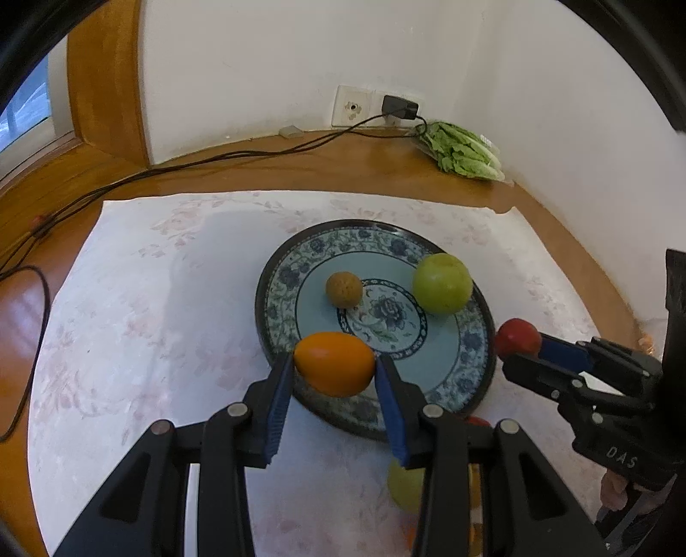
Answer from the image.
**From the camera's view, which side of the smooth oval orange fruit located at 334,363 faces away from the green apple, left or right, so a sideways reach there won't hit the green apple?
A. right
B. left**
B

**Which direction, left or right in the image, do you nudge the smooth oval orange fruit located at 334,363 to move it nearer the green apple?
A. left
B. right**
B

